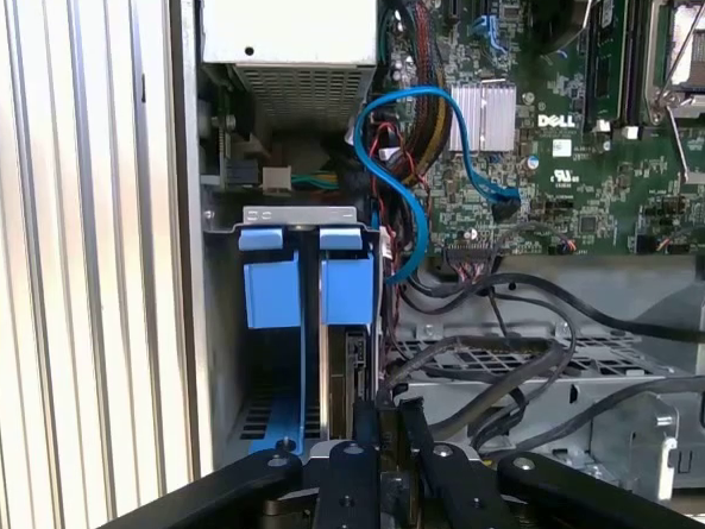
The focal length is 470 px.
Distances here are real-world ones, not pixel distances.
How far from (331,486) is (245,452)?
0.466 ft

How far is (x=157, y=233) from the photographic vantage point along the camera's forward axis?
32.9 centimetres

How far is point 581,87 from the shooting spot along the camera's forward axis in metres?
0.322

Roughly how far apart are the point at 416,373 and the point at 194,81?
18.8 cm

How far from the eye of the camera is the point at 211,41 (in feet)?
0.541

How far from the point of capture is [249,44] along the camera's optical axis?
0.166 meters

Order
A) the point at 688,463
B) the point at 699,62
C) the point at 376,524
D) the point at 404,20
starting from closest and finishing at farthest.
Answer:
1. the point at 376,524
2. the point at 404,20
3. the point at 688,463
4. the point at 699,62

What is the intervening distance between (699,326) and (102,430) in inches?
15.57

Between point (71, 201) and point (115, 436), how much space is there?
0.565 feet

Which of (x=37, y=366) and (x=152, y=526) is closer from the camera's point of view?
(x=152, y=526)

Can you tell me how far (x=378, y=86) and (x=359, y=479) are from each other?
0.809 ft

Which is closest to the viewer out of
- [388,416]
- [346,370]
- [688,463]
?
[388,416]

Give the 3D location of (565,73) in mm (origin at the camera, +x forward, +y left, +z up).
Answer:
(320, -144, 129)

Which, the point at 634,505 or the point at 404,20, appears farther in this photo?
the point at 404,20

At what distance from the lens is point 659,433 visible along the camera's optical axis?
208 millimetres

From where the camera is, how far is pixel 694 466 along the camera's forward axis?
0.271 metres

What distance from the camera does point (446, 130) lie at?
256 millimetres

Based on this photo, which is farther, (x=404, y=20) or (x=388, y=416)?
(x=404, y=20)

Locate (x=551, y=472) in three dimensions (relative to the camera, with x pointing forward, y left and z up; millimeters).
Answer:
(97, -42, -44)

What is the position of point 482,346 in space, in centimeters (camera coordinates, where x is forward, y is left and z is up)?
(31.2, -8.6, -5.5)

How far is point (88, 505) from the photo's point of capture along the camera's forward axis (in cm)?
34.0

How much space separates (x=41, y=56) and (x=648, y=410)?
1.351 feet

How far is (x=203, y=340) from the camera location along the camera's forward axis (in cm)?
17.6
